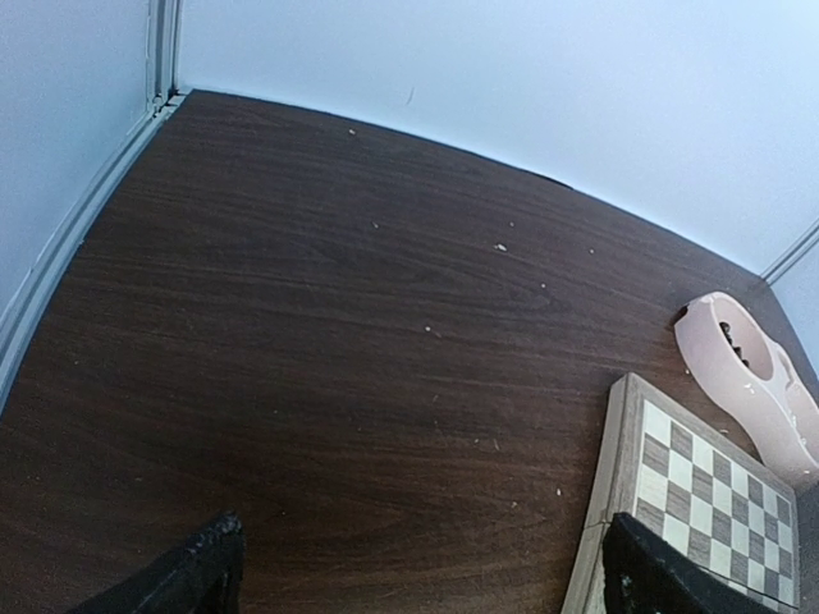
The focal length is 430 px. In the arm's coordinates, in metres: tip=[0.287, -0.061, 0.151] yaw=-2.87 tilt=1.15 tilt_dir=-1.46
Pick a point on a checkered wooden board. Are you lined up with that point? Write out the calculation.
Checkered wooden board: pixel (718, 512)
Going straight down, the gripper lands at: (332, 581)
Gap right in the picture: about 0.306 m
Gap up in the picture: about 0.039 m
Picture right, in the arm's axes = (cos(yaw), sin(yaw)) = (cos(-2.87), sin(-2.87)) = (-0.963, -0.268)
Picture up, in the arm's axes = (-sin(yaw), cos(yaw)) = (0.268, -0.963)
Move = gap right * picture right + gap up * picture up = 0.306 * (-0.963, -0.268) + 0.039 * (0.268, -0.963) = (-0.284, -0.120) m
Goal = tip + move = (0.287, -0.061) + (-0.284, -0.120) = (0.003, -0.181) m
Distance to move = sqrt((-0.284)^2 + (-0.120)^2) = 0.308 m
Lined up (within 0.02 m)? 0.308 >= 0.02, so no
